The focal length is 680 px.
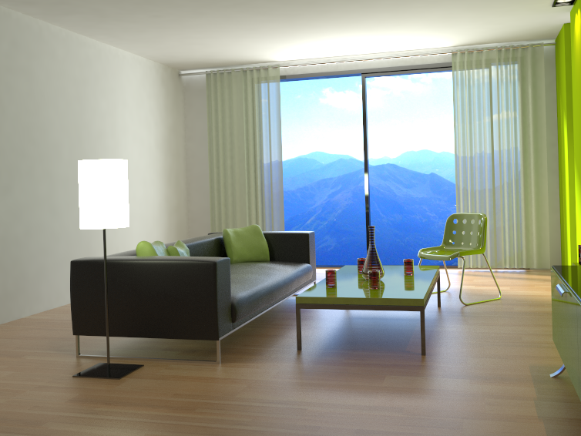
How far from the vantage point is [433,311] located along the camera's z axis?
5620mm

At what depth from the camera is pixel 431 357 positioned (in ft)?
13.7

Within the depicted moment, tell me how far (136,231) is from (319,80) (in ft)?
25.8

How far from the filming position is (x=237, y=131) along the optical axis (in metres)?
8.78

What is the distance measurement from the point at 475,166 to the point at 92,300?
5180mm

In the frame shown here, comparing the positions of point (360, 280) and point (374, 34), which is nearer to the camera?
point (360, 280)

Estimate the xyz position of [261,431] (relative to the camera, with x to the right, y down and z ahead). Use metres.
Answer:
(-0.13, 0.92, 2.99)

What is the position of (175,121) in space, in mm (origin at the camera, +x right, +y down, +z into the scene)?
(-1500, -1259, 8824)

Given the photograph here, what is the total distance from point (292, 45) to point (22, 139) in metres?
3.20

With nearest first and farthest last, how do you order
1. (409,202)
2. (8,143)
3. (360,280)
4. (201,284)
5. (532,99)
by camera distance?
(201,284)
(360,280)
(8,143)
(532,99)
(409,202)

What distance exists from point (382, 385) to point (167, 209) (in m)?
5.45

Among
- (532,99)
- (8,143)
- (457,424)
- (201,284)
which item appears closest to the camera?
(457,424)

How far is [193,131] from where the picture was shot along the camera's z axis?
9.09 metres

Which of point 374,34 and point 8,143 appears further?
point 374,34

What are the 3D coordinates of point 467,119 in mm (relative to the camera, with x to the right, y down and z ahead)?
(2071, -1153, 8009)

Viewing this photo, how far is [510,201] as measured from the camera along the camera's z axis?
313 inches

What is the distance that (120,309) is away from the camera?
4275mm

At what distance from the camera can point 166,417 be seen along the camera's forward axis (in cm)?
320

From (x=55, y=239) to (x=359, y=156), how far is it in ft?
30.3

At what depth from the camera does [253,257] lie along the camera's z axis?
6238mm

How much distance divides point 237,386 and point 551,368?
1.74 m

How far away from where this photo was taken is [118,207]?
154 inches

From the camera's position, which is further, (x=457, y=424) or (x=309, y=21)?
(x=309, y=21)
